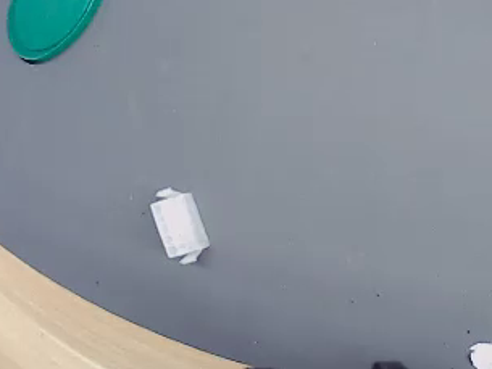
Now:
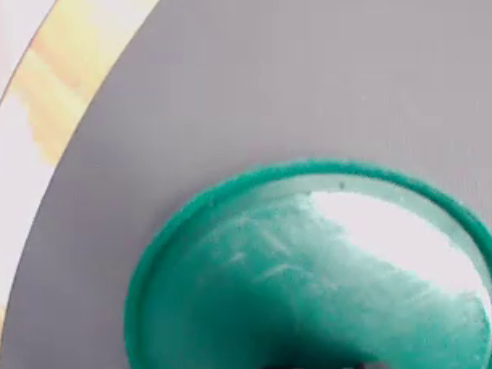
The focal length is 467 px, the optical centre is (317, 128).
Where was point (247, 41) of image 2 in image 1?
out of view
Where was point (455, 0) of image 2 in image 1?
out of view
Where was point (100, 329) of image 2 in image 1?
[1, 41]
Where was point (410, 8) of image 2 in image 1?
out of view
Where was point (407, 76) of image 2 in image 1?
out of view
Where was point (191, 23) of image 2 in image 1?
out of view
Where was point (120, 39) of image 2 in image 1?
out of view
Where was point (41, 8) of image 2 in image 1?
out of view
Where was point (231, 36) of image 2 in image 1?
out of view
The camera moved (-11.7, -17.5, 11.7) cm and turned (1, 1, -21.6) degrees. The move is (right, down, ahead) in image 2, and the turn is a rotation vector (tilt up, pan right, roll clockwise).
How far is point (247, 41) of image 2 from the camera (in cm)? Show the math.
In image 1: out of view, so can't triangulate
Depth by eye ~ 9.8 cm
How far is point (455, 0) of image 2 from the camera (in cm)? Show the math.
In image 1: out of view, so can't triangulate
Depth by eye ~ 9.8 cm
